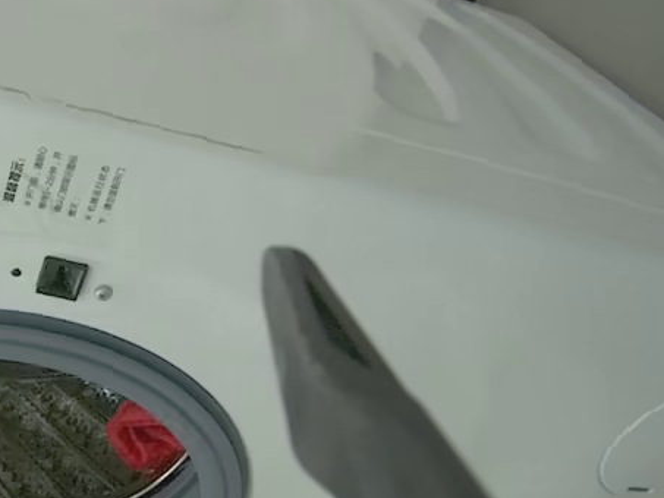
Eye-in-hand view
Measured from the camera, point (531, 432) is 47cm away.
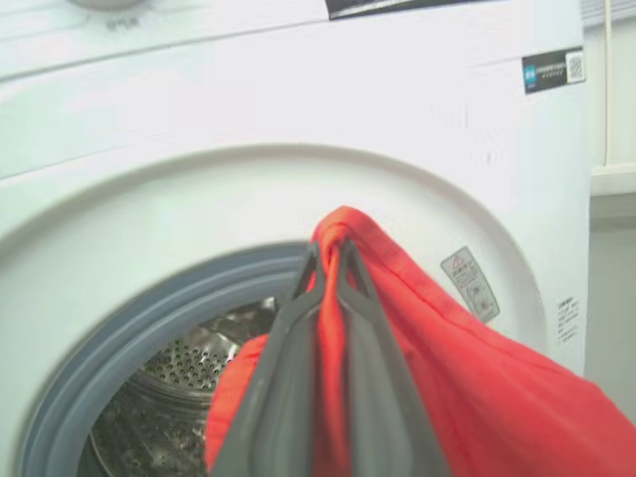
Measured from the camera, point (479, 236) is 25cm away.
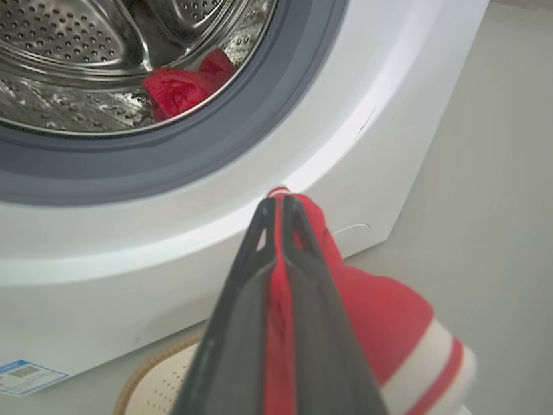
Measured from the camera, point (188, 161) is 30cm away.
